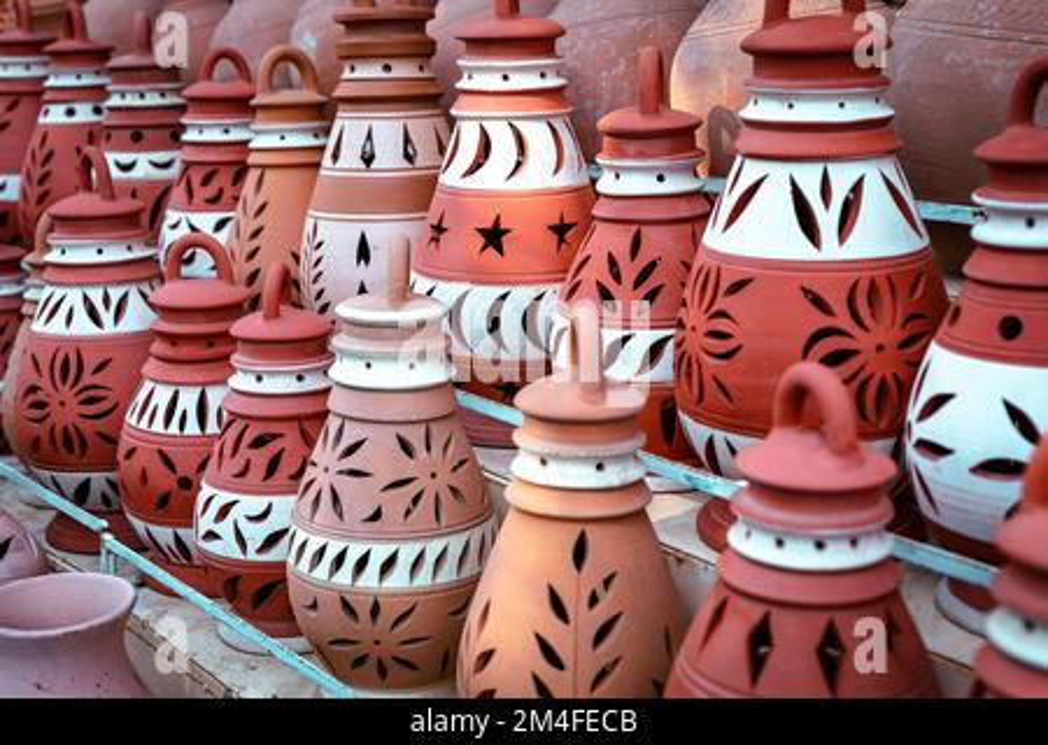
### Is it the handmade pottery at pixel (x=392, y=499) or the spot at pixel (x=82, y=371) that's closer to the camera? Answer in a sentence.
In the comparison between the handmade pottery at pixel (x=392, y=499) and the spot at pixel (x=82, y=371), the closer to the camera is the handmade pottery at pixel (x=392, y=499).

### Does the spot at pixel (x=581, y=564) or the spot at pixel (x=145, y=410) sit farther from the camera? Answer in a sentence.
Of the pair the spot at pixel (x=581, y=564) and the spot at pixel (x=145, y=410), the one farther out is the spot at pixel (x=145, y=410).

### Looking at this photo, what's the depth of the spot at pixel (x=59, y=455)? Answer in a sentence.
The spot at pixel (x=59, y=455) appears at a camera distance of 2.47 m.

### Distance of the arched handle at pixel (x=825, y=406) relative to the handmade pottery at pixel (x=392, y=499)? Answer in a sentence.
The handmade pottery at pixel (x=392, y=499) and the arched handle at pixel (x=825, y=406) sit about 0.52 m from each other.

